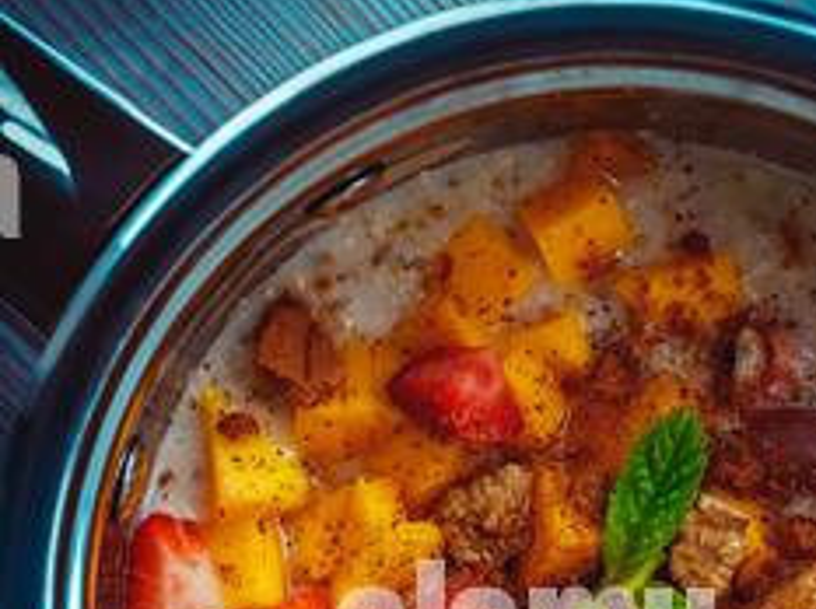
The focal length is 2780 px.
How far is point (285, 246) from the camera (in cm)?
41.2
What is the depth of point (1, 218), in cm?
40.3
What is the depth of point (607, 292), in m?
0.41
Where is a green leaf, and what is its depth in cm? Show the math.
Pixel: (653, 498)
Endpoints: (618, 582), (691, 411)
Apparent span = sqrt((691 - 618)**2 + (582 - 411)**2) = 186 px
Physical span ~ 2.7 cm
Distance from the camera = focal length * physical span / apparent span = 2780 * 2.7 / 186 = 40.4 cm
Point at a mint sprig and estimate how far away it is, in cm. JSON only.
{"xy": [632, 568], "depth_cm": 40.7}
